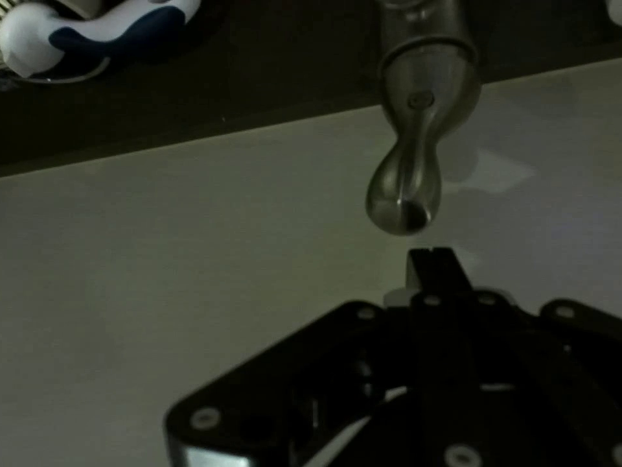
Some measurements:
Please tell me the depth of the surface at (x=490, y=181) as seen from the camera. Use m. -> The camera is 0.311 m from the surface at (x=490, y=181).
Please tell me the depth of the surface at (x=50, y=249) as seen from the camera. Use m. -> The camera is 0.425 m from the surface at (x=50, y=249).
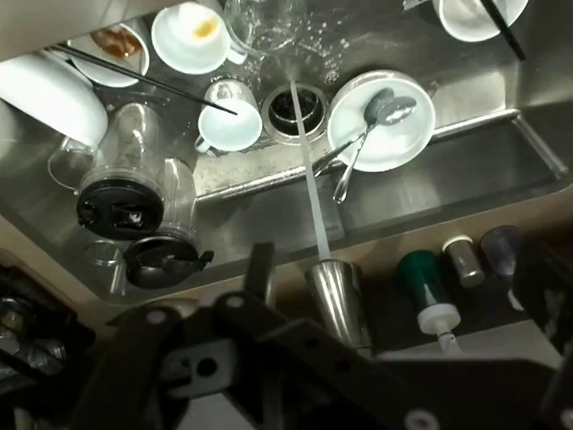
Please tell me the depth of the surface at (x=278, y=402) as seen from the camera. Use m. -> The camera is 0.099 m from the surface at (x=278, y=402).
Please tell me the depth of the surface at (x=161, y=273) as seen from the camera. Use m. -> The camera is 0.656 m from the surface at (x=161, y=273).
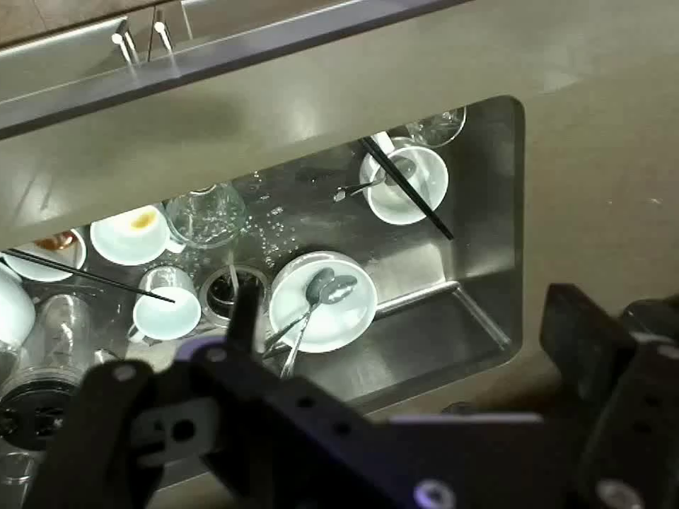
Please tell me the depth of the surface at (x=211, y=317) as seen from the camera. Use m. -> The camera is 0.751 m from the surface at (x=211, y=317).
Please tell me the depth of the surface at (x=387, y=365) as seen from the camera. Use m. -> The camera is 0.742 m from the surface at (x=387, y=365).
